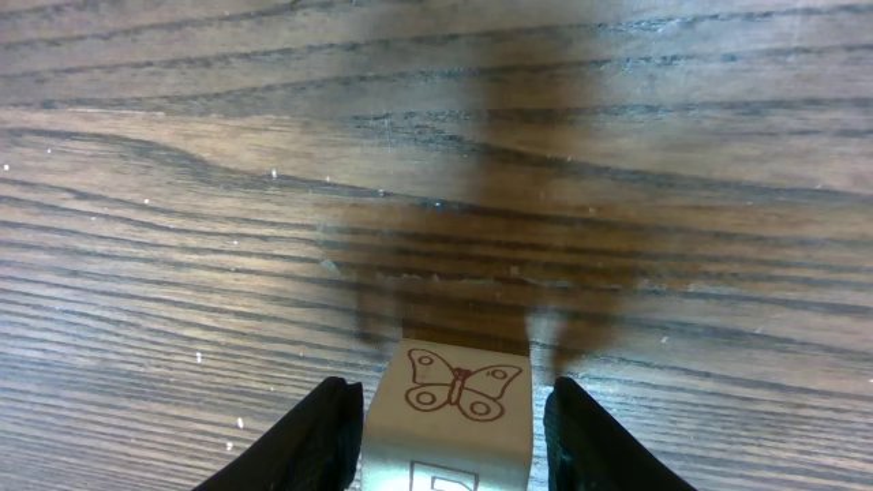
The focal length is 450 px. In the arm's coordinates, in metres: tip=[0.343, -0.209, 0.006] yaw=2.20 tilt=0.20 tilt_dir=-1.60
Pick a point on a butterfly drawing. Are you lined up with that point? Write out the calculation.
Butterfly drawing: at (450, 386)
Going straight down, the gripper lands at: (433, 403)
Error right in the image ≈ 0.004 m
Error up in the image ≈ 0.007 m
Image right, in the arm's axes = (cos(yaw), sin(yaw)) = (cos(2.20), sin(2.20)) = (-0.589, 0.808)
Image up, in the arm's axes = (-sin(yaw), cos(yaw)) = (-0.808, -0.589)
Move = error right · image right + error up · image up = 0.004 · (-0.589, 0.808) + 0.007 · (-0.808, -0.589) = (-0.008, -0.001) m
Goal = tip + move = (0.343, -0.209) + (-0.008, -0.001) = (0.335, -0.210) m
Distance to move = √((-0.008)² + (-0.001)²) = 0.008 m
Lined up (within 0.02 m)? 0.008 < 0.02, so yes
